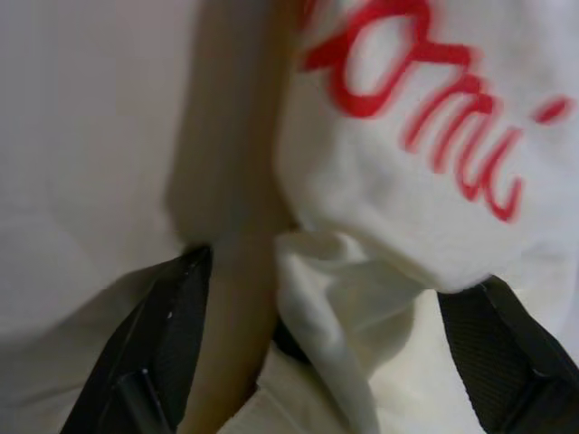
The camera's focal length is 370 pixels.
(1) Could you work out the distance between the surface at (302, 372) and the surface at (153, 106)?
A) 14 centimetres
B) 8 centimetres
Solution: B) 8 centimetres
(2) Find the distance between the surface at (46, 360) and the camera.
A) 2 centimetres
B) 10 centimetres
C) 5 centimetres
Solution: B) 10 centimetres
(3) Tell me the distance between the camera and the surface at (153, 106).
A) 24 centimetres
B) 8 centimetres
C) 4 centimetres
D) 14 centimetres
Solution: B) 8 centimetres
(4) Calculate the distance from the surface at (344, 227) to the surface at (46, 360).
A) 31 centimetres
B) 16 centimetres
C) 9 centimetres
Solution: C) 9 centimetres
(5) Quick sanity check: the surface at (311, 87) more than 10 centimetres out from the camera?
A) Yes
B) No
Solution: B) No
